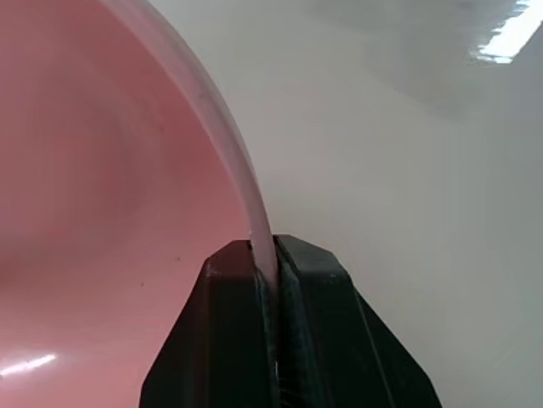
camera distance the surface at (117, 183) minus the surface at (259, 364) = 5.6 cm
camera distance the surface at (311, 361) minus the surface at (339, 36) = -12.4 cm
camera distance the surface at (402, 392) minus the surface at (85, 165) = -5.5 cm
